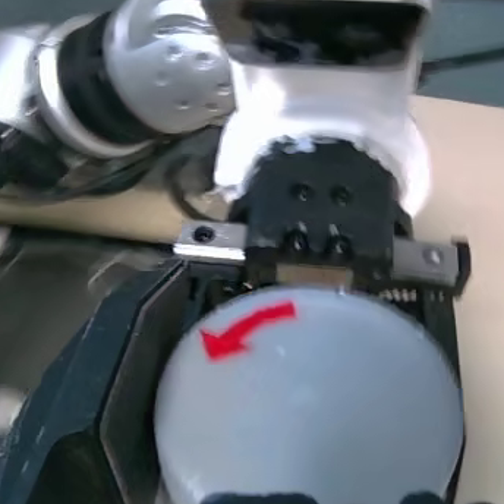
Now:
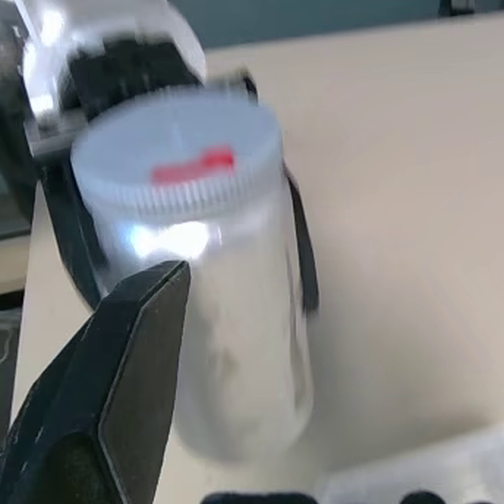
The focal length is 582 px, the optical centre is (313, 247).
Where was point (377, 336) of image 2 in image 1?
out of view
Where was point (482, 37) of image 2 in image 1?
out of view
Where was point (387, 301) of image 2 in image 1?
out of view
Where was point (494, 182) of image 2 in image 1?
out of view
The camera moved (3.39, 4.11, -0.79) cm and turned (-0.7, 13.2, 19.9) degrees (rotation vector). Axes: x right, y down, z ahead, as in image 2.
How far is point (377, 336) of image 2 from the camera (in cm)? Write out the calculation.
Match in image 1: out of view, so can't triangulate
Depth by eye: about 35.9 cm
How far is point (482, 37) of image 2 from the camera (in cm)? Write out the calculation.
Match in image 1: out of view, so can't triangulate
Depth by eye: about 73.0 cm
